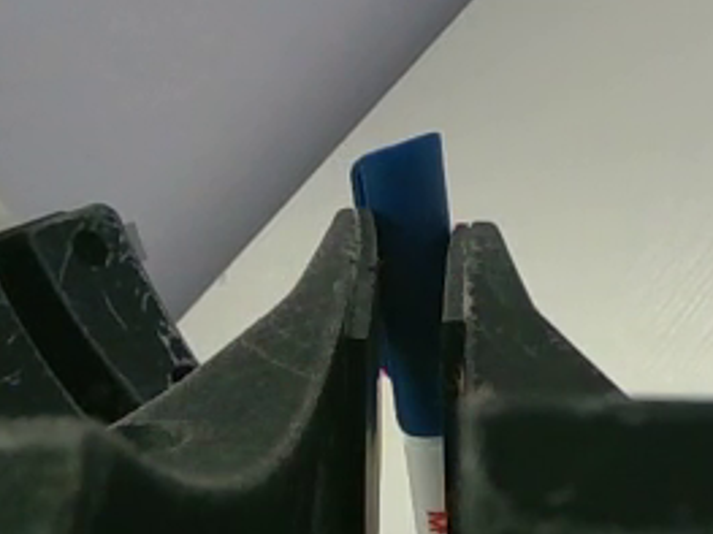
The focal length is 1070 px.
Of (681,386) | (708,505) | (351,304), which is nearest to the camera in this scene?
(708,505)

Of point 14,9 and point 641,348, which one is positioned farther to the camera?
point 14,9

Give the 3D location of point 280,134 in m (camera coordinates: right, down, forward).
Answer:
(-0.054, -0.096, 0.768)

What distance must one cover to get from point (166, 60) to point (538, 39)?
0.249 m

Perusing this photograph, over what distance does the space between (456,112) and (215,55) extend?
0.585 ft

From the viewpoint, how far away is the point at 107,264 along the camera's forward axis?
214mm

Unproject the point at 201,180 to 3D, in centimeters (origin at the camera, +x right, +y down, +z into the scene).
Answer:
(-10.6, -6.1, 75.3)

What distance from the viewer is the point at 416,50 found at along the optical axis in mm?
798

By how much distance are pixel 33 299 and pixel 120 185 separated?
54.0cm

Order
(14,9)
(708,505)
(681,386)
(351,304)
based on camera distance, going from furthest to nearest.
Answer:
(14,9)
(681,386)
(351,304)
(708,505)

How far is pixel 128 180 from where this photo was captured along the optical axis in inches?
28.76

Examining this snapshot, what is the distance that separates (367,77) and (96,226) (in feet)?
1.931

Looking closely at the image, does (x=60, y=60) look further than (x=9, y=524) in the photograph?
Yes

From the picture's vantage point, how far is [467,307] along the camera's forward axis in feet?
0.353

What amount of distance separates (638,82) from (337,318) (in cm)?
49.2

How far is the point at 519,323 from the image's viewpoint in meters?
0.103

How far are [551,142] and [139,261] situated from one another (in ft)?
1.304

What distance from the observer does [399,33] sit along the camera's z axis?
2.587ft

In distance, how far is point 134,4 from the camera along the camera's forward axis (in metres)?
0.698

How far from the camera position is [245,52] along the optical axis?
73.9 centimetres

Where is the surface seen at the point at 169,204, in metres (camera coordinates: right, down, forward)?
(-0.127, -0.044, 0.748)

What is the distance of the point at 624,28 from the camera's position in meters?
0.601

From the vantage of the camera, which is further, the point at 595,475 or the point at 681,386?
the point at 681,386
